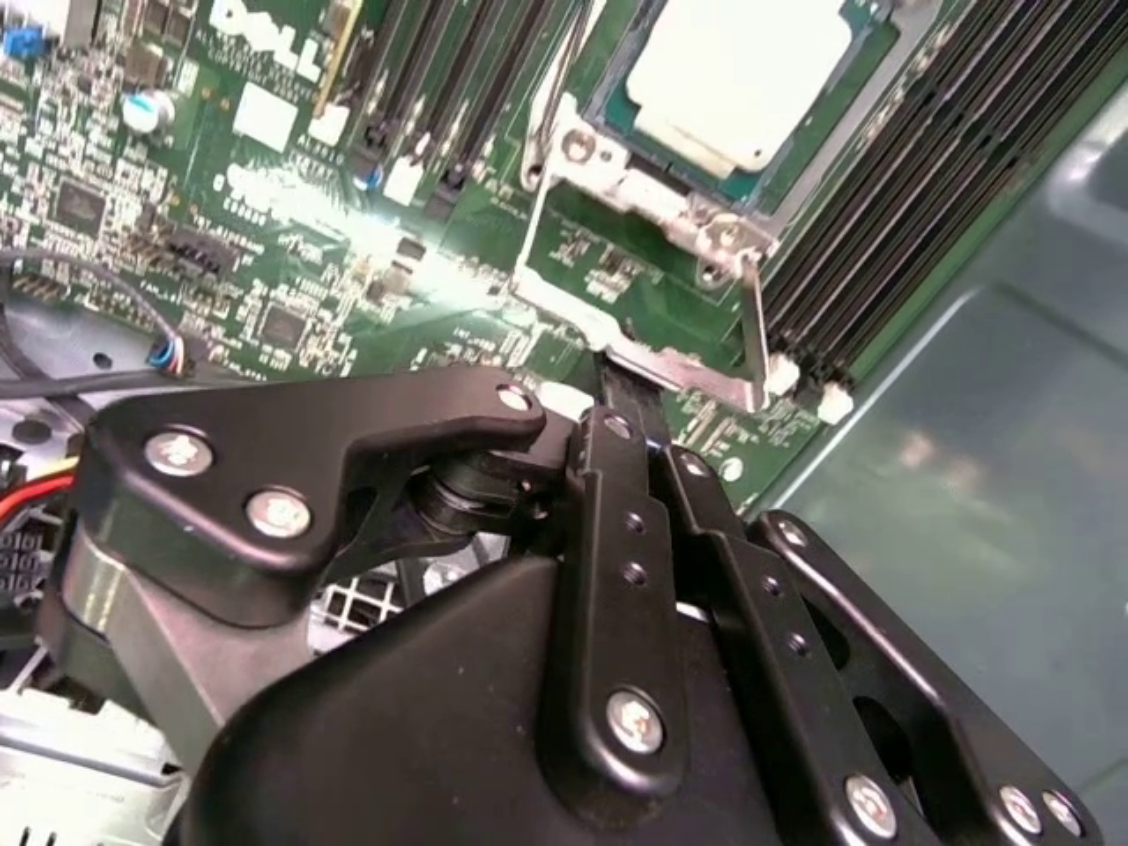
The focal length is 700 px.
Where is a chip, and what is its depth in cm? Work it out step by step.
Position in the image: (80, 207)
Edge pixels: (72, 230), (87, 186)
Size in pixels = sqrt((87 - 72)^2 + (230 - 186)^2) = 46 px
Physical size ≈ 1.3 cm
Distance = focal length * physical size / size in pixels = 700 * 1.3 / 46 = 19.8 cm
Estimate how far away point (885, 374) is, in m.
0.212
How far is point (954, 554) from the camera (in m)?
0.166
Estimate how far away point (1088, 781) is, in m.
0.122
